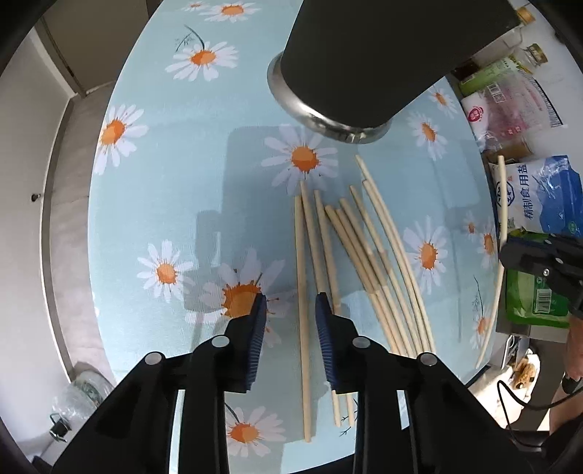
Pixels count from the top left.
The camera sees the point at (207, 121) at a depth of 132 millimeters.
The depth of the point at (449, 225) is 183 millimeters.
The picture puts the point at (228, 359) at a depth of 72 millimeters.
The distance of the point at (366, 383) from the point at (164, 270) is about 122 millimeters.
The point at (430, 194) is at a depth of 177 millimeters.
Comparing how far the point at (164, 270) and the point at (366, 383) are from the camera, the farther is the point at (164, 270).
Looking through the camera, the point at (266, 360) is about 131 millimeters away.
